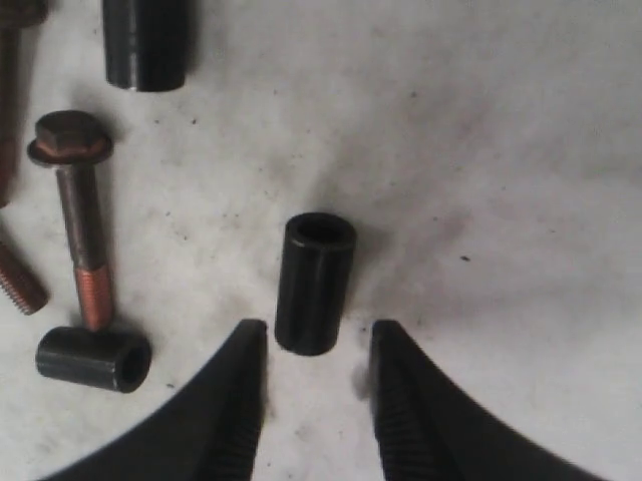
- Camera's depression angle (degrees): 58°
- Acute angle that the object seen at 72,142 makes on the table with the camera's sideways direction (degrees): 76°
